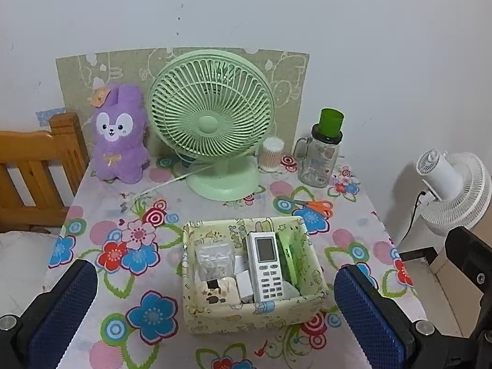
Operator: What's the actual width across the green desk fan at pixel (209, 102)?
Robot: 21.4 cm
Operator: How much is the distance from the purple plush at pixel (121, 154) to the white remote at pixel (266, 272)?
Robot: 40.6 cm
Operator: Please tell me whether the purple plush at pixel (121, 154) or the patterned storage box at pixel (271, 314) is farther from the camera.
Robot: the purple plush
